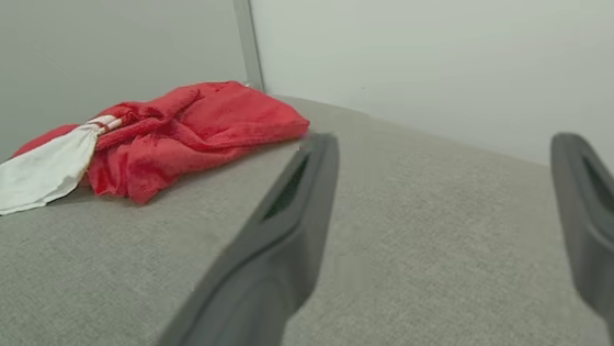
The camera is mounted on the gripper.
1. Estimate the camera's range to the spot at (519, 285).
Approximately 0.310 m.
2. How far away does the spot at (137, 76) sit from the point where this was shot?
The camera is 0.947 m from the spot at (137, 76).
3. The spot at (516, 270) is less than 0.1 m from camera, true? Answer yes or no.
No
